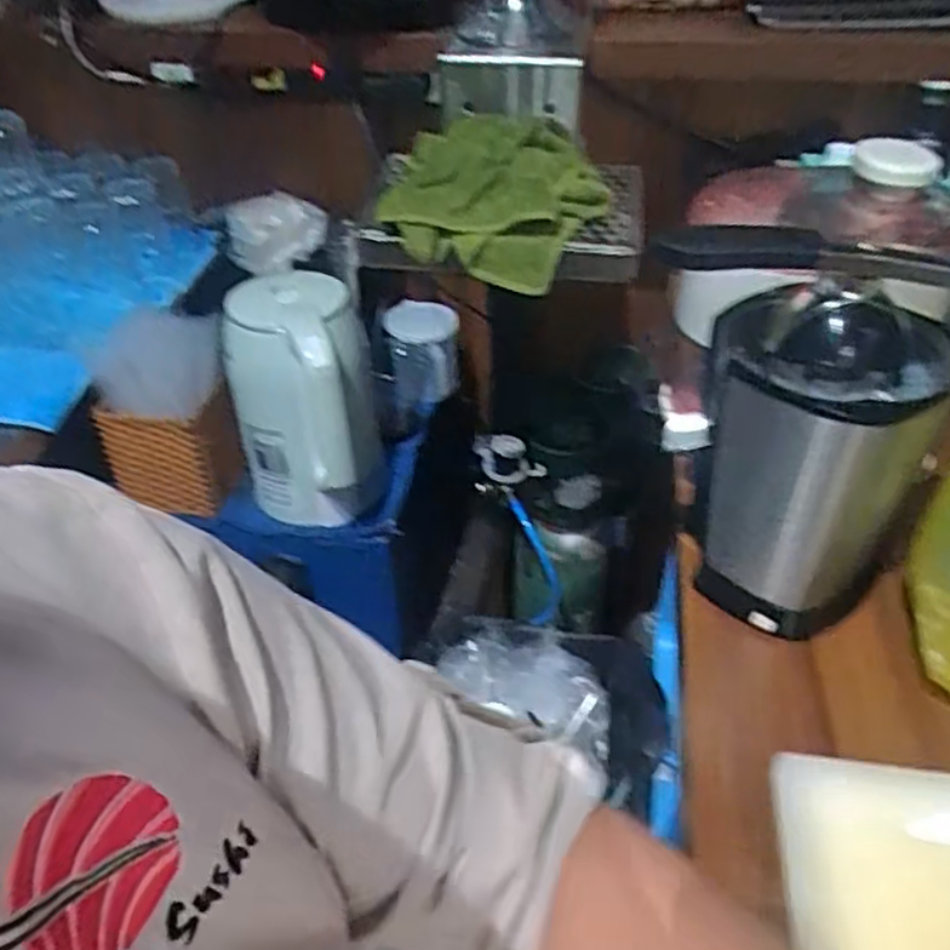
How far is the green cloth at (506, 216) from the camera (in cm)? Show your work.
Endpoints: (416, 135), (575, 234)
Actual size ≈ 15.6 cm
Size in pixels = √((575 − 416)² + (234 − 135)²) = 187 px
Focal length ≈ 800 px
Depth = focal length × actual size ÷ size in pixels = 800 × 15.6 ÷ 187 = 66.7 cm
